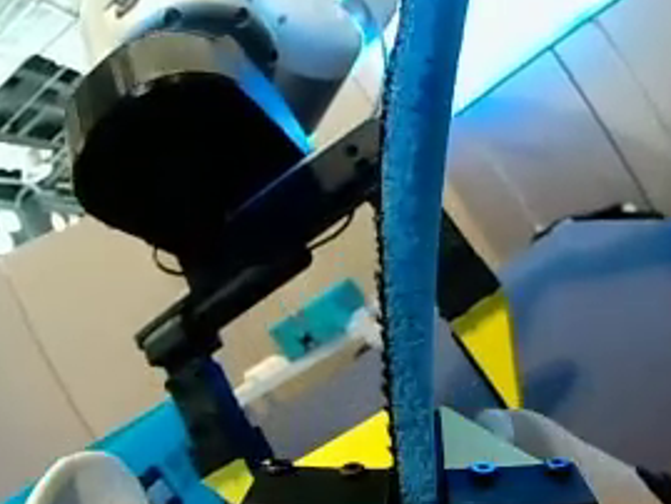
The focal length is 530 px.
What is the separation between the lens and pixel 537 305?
0.599 metres

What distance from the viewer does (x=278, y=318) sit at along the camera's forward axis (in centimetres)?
264.4

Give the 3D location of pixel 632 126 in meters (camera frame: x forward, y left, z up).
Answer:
(1.839, -1.185, 0.500)

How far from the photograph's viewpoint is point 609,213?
1.741 m

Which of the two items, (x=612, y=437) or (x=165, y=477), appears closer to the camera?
(x=612, y=437)

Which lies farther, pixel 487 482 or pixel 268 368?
pixel 268 368

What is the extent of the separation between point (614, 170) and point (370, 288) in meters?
1.203

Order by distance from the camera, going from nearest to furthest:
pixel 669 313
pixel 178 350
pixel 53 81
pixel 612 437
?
pixel 178 350 → pixel 612 437 → pixel 669 313 → pixel 53 81

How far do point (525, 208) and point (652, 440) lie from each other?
6.607 feet

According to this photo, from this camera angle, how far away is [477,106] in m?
2.088

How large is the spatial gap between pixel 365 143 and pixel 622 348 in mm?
291

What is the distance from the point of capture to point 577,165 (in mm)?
1979

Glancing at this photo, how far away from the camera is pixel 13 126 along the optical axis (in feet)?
19.293

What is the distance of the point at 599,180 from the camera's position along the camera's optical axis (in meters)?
1.952

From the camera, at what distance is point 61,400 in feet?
7.423

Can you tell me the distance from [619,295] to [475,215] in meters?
1.824

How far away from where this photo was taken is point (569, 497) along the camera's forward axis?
0.071m

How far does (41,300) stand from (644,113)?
9.601 feet

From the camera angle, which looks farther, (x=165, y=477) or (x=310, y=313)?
(x=310, y=313)

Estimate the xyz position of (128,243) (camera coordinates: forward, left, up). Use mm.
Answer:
(2823, 1173, 32)

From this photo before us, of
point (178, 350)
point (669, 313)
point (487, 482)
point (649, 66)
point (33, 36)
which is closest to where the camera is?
point (487, 482)

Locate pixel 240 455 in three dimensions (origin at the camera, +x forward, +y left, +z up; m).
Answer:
(0.183, 0.037, -0.074)

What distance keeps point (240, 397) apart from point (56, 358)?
1012 mm
